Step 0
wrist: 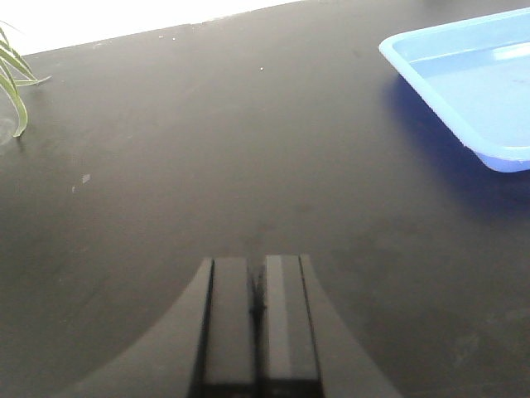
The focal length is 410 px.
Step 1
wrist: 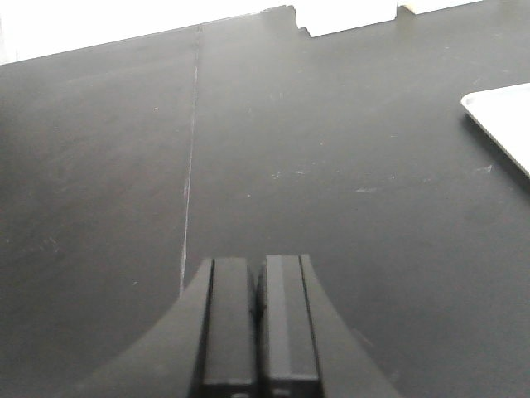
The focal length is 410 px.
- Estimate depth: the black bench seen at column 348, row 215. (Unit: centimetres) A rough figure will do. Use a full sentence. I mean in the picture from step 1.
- The black bench seen at column 348, row 215 sits 31 cm from the camera.
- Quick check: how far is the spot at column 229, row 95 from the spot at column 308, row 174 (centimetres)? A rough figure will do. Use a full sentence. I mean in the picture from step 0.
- A straight line from the spot at column 229, row 95 to the spot at column 308, row 174 would be 20 cm long.
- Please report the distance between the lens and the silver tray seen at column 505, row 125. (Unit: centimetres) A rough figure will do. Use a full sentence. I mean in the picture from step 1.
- The distance between the lens and the silver tray seen at column 505, row 125 is 36 cm.
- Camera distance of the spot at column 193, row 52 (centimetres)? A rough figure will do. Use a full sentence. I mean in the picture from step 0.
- The spot at column 193, row 52 has a depth from the camera of 65 cm.
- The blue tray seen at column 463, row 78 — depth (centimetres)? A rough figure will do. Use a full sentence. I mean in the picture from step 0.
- The camera is separated from the blue tray seen at column 463, row 78 by 42 cm.
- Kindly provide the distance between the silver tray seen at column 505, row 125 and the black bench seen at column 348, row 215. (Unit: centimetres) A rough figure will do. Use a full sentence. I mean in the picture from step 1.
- The black bench seen at column 348, row 215 lies at a distance from the silver tray seen at column 505, row 125 of about 17 cm.
